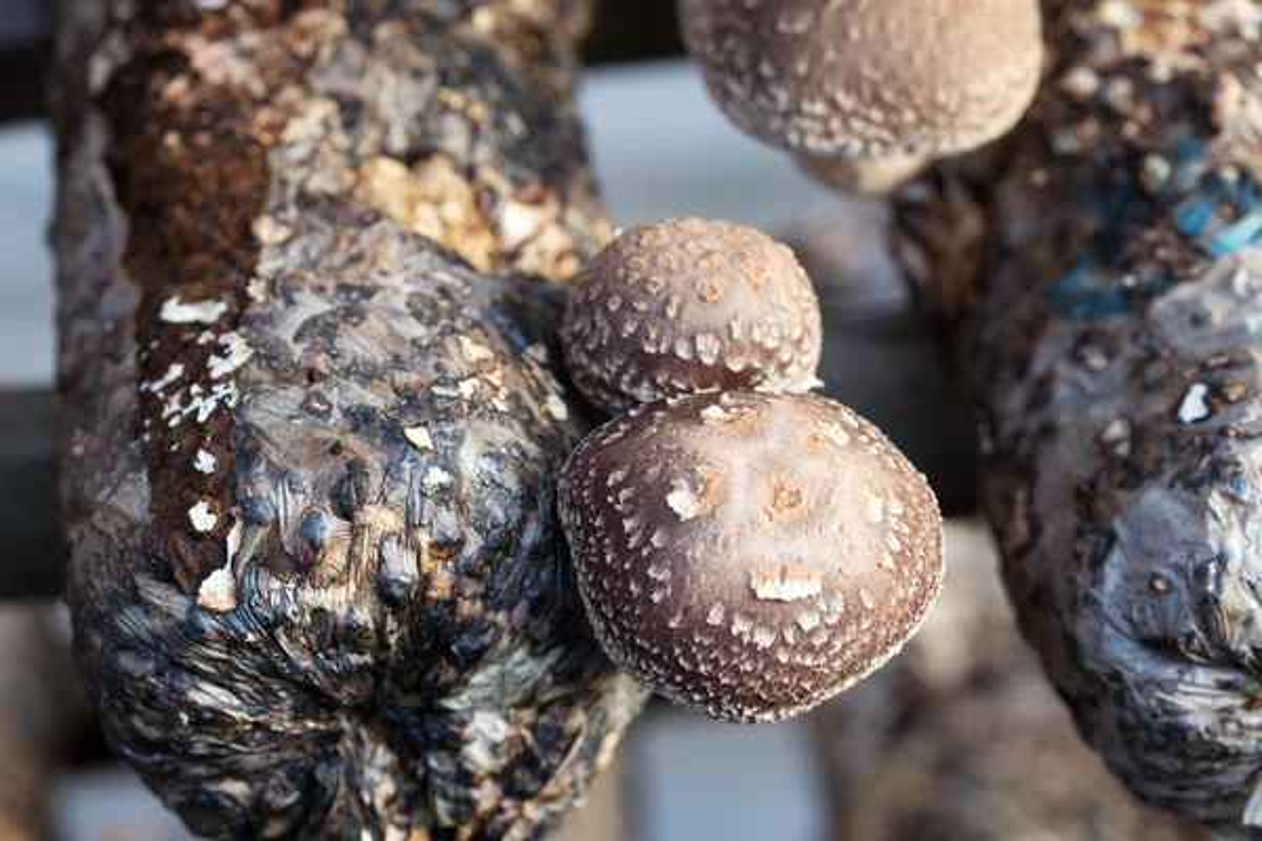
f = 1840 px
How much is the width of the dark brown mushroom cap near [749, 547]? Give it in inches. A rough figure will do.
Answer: about 2 inches
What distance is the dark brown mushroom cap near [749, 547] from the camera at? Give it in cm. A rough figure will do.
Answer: about 22 centimetres
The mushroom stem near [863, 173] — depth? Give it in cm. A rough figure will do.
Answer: about 31 centimetres
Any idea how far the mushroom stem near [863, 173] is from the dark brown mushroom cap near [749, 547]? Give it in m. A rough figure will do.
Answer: about 0.10 metres
